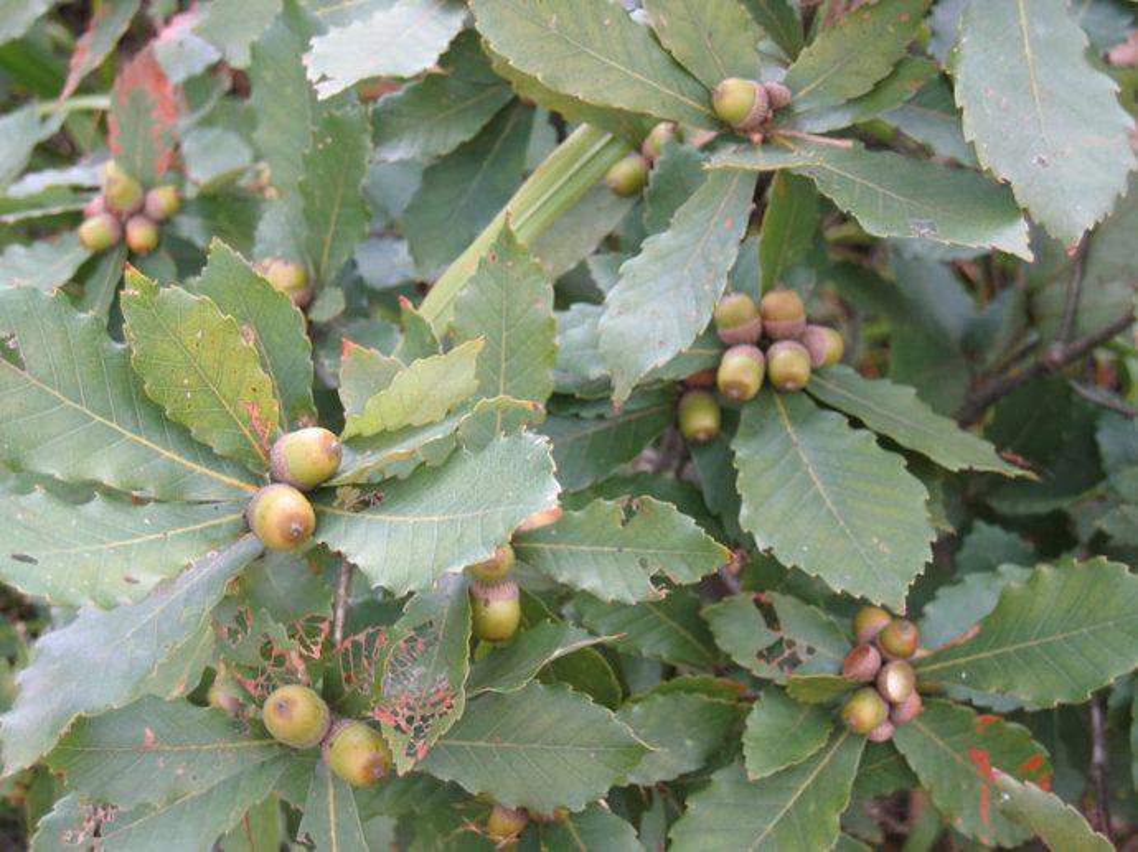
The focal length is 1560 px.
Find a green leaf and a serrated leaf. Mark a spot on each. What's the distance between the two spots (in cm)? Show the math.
Green leaf: at (444, 514), depth ≈ 34.8 cm
Serrated leaf: at (899, 193), depth ≈ 40.6 cm
Difference in the image plane ≈ 13.9 cm
Depth difference = 40.6 - 34.8 = 5.8 cm
Straight-line distance = √(difference in the image plane² + depth difference²) = √(13.9² + 5.8²) = 15.1 cm
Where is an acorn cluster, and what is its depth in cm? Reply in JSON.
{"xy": [757, 356], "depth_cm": 44.2}
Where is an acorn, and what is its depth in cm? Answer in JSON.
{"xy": [281, 516], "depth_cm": 35.6}
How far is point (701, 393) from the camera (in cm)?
46.1
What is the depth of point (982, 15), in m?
0.405
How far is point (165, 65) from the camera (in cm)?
54.7
